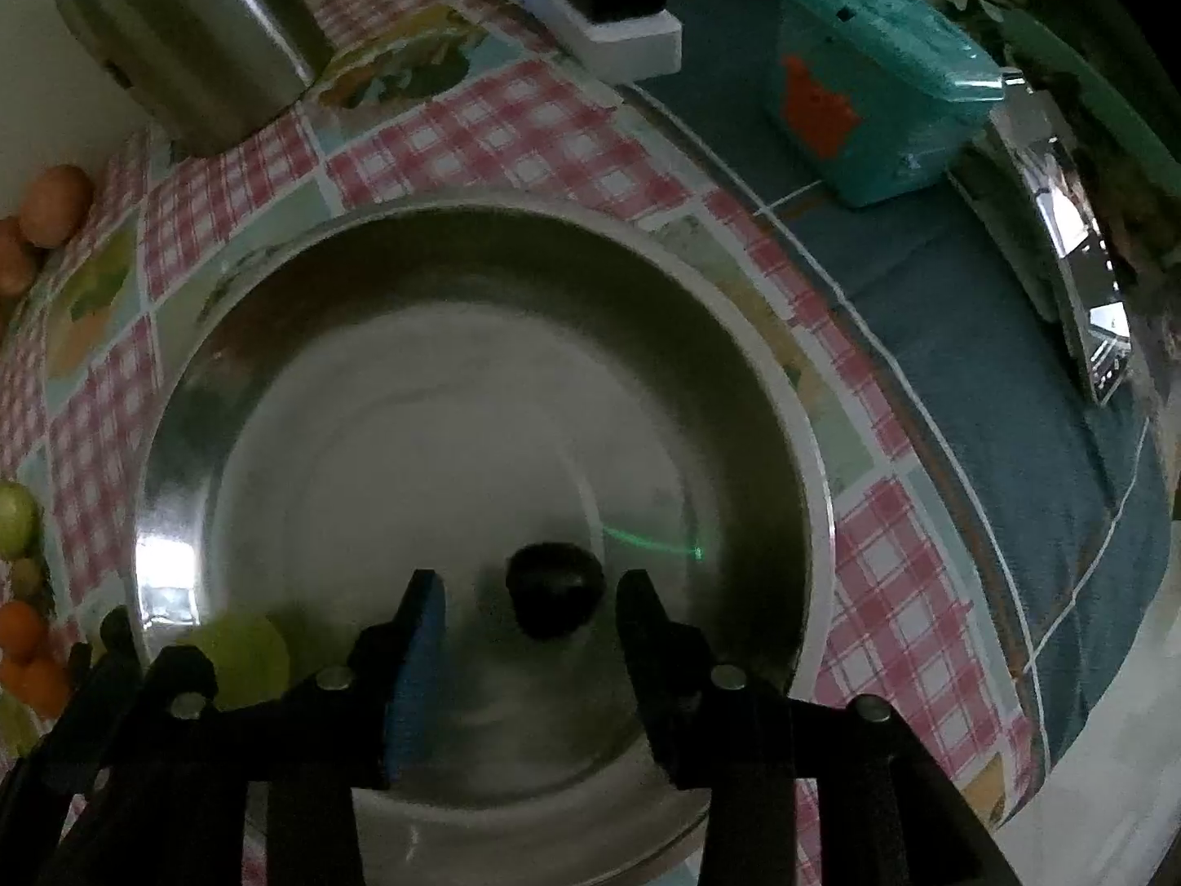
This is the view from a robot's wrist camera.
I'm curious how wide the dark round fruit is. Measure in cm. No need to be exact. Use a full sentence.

Width-wise, the dark round fruit comes in at 3 cm.

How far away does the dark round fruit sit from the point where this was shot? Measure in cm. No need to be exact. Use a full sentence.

The dark round fruit appears at a camera distance of 13 cm.

